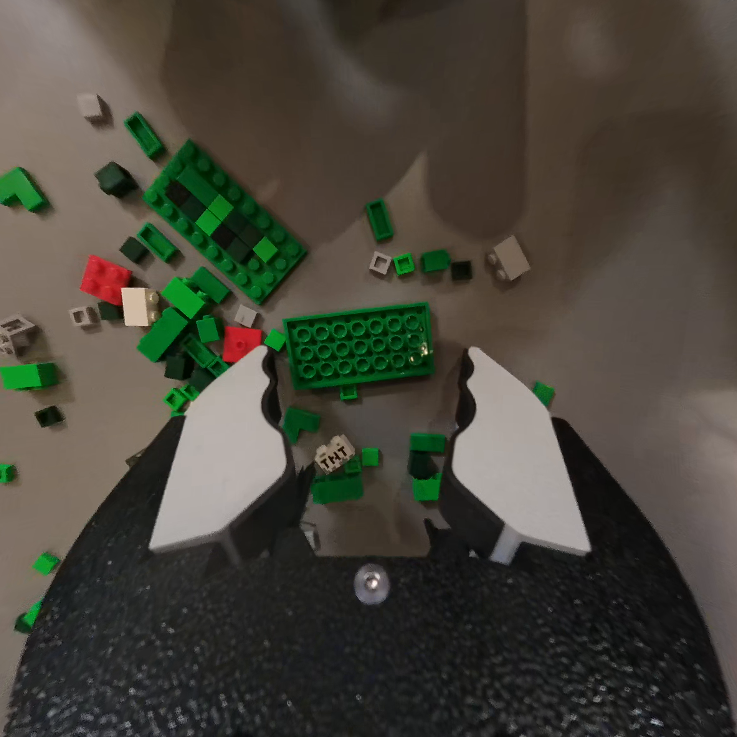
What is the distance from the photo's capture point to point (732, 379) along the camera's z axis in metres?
0.15

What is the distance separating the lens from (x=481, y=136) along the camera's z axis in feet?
0.43

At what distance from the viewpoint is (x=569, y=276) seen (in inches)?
5.52

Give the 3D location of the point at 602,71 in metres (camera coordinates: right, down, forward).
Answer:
(0.097, -0.123, 0.128)

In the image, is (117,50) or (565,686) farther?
(117,50)

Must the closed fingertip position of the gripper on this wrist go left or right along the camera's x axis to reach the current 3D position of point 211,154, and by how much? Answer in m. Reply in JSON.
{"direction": "left", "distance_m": 0.067}

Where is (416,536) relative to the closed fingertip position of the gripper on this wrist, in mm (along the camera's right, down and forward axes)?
(24, 95, 13)

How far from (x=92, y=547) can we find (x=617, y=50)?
0.23 m

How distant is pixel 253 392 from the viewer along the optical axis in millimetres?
96

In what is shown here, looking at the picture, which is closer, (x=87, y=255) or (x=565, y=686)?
(x=565, y=686)

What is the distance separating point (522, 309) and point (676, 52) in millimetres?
119

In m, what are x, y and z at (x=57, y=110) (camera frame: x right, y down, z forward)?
(-0.128, -0.106, 0.127)

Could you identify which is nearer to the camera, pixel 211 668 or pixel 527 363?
pixel 211 668

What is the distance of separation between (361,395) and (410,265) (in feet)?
0.21

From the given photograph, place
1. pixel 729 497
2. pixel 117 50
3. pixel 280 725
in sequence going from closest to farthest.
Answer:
1. pixel 280 725
2. pixel 117 50
3. pixel 729 497

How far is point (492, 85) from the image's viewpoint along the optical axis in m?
0.13

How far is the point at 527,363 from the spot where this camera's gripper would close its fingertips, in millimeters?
75

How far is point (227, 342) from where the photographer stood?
138 mm

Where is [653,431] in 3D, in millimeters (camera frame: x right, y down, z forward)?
(139, 31, 151)

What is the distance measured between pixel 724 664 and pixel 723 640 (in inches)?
0.64

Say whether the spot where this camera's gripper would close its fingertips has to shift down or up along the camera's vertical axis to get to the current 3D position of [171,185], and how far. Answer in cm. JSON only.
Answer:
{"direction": "up", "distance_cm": 6.5}

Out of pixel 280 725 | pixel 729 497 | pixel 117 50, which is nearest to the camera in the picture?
pixel 280 725

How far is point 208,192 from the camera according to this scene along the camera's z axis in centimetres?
12.7

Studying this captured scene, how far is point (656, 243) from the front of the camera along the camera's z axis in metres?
0.14

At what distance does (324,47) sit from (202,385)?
14.9cm

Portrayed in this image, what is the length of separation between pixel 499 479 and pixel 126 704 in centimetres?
7.0

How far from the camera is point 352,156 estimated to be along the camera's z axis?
0.432 ft
